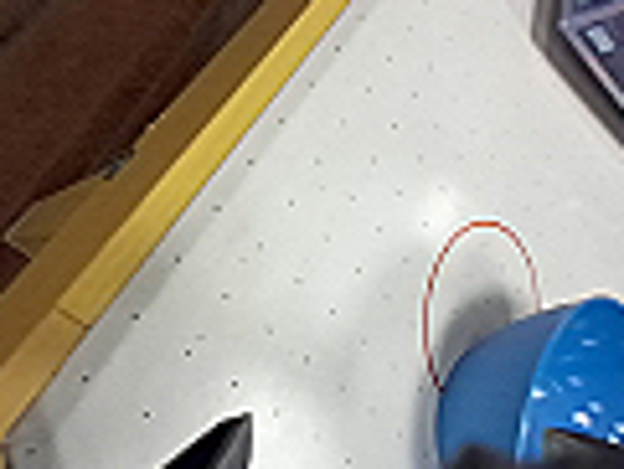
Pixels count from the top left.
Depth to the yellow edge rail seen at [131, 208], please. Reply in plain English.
From the lens, the yellow edge rail seen at [131, 208] is about 0.156 m away.

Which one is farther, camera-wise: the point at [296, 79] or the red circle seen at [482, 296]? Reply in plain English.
Between the point at [296, 79] and the red circle seen at [482, 296], the one lying at greater depth is the red circle seen at [482, 296].

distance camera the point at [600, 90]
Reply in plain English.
The camera sees the point at [600, 90] at a depth of 0.392 m.

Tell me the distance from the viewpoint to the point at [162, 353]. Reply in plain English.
The image puts the point at [162, 353] at a depth of 0.171 m.

